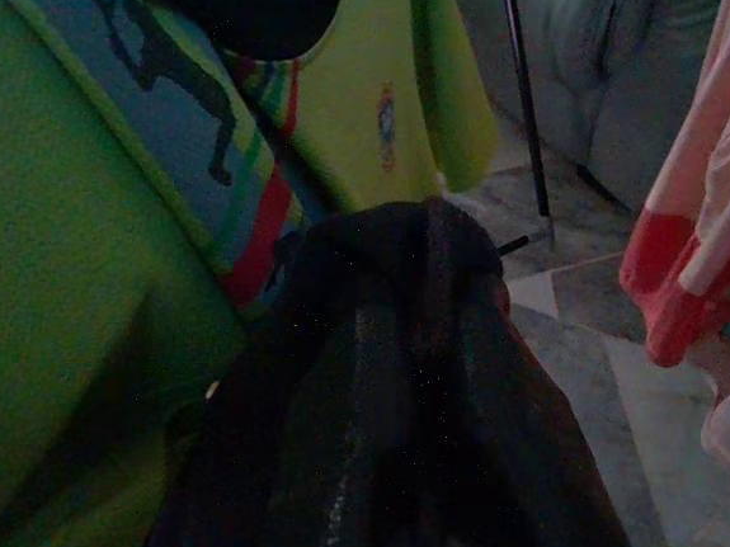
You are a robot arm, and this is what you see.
Q: Could you estimate how far the spot at pixel (169,216) is from the camera?
A: 10.4 cm.
Q: Which is more close to camera, the spot at pixel (314,9) or the spot at pixel (569,155)?
A: The spot at pixel (314,9).
Q: Compared with the spot at pixel (717,38), is the spot at pixel (483,377) closer to the camera? True or false?
A: True.
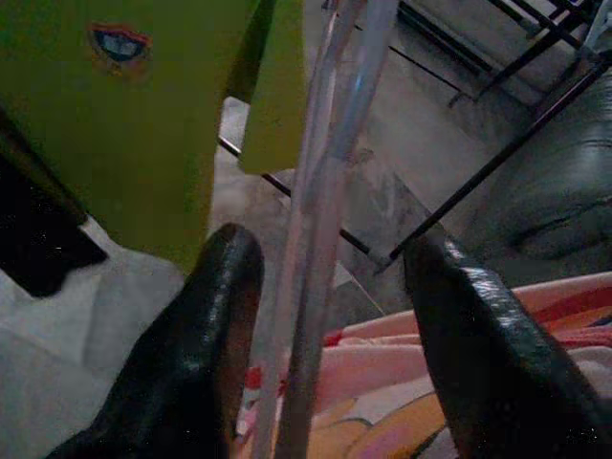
Q: Could you estimate how far the spot at pixel (563,246) is from the camera?
A: 56.7 cm.
Q: Which is more close to camera, the spot at pixel (208,356) or the spot at pixel (20,399)?
A: The spot at pixel (208,356).
Q: Compared with the spot at pixel (36,171), is the spot at pixel (366,176) closer to the camera? True or false?
A: False.
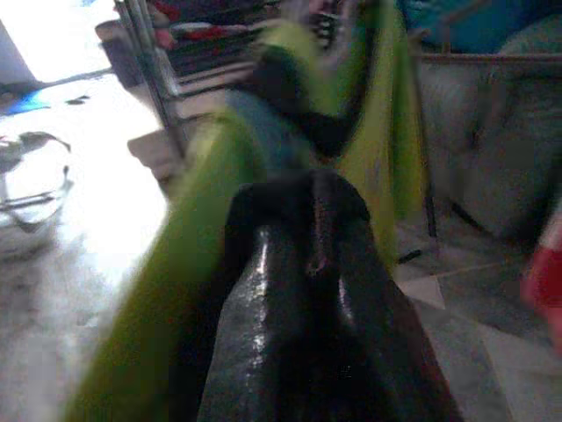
Q: Could you estimate how far the spot at pixel (64,211) is from the camera?
A: 126.0 cm.
Q: Which is more close to camera, the spot at pixel (83,239) or the spot at pixel (270,211)?
A: The spot at pixel (270,211).
Q: Compared with the spot at pixel (473,106), is the spot at pixel (52,217) closer to the camera? True or false?
A: False.
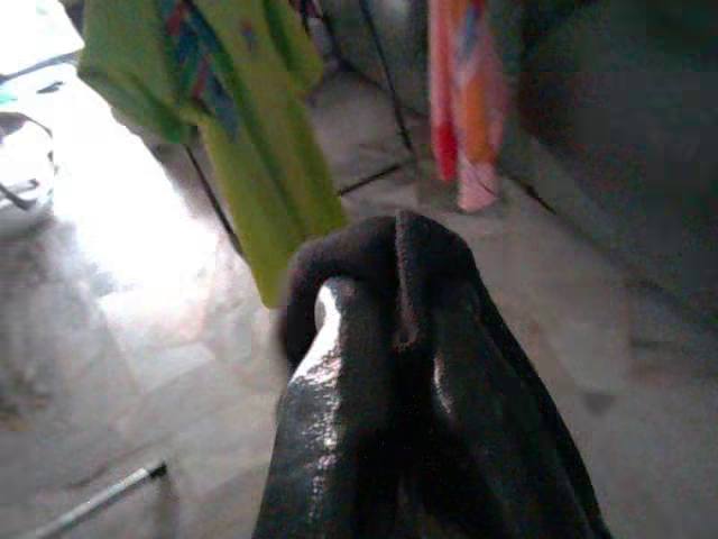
Q: Could you estimate how far the spot at pixel (573,298) is from the camera?
A: 90.0 cm.
Q: Which is more close to camera, the spot at pixel (221,453) or the spot at pixel (375,246)?
A: The spot at pixel (375,246).
Q: Compared with the spot at pixel (70,405), is the spot at pixel (480,52) closer to the camera? True or false?
A: True.
